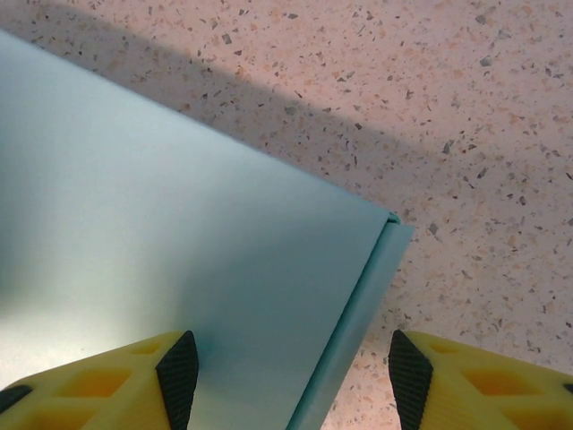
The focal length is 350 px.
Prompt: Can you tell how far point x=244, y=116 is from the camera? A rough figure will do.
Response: 14 cm

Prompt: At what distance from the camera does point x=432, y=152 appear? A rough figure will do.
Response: 13 cm

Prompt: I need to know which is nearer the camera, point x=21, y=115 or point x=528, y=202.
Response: point x=21, y=115

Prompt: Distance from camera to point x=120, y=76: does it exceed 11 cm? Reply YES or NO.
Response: YES

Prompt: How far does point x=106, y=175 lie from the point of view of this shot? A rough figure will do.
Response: 10 cm

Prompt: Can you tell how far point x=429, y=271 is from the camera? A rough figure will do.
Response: 13 cm

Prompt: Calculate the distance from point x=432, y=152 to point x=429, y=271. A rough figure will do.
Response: 5 cm

